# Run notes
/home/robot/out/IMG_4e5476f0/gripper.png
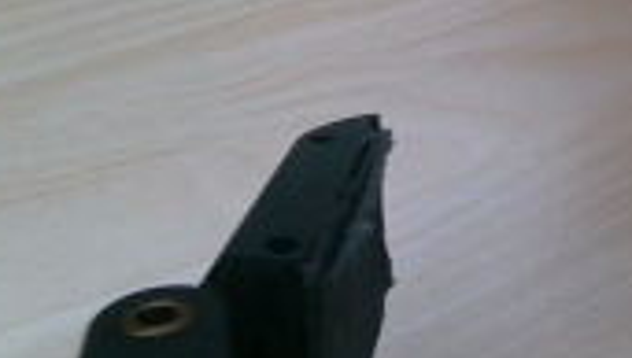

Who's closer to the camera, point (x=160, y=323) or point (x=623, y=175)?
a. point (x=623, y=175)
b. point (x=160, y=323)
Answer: b
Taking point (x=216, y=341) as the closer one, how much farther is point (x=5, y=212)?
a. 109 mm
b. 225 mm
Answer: a
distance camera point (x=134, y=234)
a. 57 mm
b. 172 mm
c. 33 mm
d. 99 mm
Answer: b
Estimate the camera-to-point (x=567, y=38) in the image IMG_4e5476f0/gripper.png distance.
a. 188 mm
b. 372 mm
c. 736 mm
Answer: a
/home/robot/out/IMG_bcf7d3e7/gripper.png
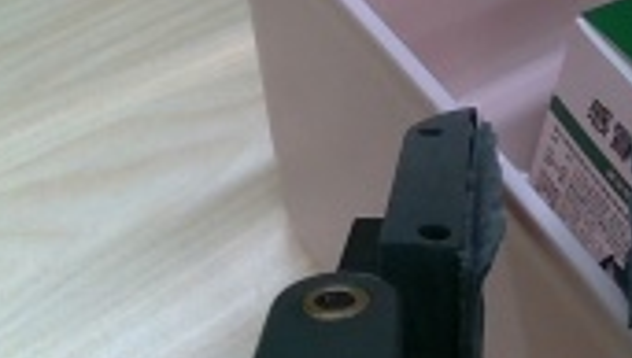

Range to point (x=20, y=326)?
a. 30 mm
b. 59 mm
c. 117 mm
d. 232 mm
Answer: d
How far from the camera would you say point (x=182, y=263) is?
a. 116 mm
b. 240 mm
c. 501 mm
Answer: b
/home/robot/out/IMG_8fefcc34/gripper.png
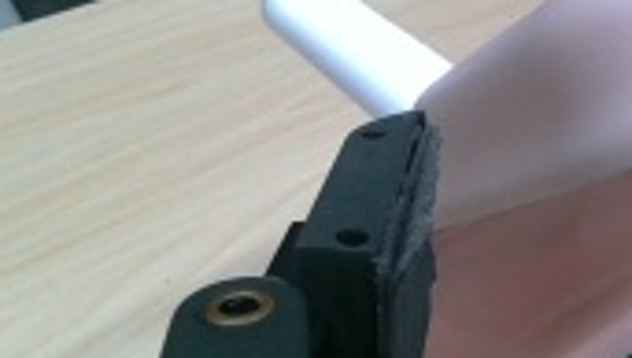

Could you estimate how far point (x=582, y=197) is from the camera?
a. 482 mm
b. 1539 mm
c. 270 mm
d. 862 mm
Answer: c
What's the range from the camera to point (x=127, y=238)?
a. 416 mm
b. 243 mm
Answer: a
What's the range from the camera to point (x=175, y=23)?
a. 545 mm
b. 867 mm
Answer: a
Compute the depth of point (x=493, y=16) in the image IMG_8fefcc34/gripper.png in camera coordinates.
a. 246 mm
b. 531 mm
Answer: b
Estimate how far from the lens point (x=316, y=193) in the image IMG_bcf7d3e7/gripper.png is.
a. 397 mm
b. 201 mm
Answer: b
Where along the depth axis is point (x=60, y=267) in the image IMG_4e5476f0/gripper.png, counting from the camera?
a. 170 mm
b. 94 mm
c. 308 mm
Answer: a
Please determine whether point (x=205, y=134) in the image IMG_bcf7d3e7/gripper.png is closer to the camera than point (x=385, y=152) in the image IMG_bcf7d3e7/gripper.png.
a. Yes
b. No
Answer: b
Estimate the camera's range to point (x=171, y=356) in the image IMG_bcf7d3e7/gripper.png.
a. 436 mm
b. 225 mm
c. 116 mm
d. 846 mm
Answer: b
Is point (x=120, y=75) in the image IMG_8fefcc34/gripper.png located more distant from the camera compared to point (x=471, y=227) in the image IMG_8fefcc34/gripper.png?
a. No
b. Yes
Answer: b
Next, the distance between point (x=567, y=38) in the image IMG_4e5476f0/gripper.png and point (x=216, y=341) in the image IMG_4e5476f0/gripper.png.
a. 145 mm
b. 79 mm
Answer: a
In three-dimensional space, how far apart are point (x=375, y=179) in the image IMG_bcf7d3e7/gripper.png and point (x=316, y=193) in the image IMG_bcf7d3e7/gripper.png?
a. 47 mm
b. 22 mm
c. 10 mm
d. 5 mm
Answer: a
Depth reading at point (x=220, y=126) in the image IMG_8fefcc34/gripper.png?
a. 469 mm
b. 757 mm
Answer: a
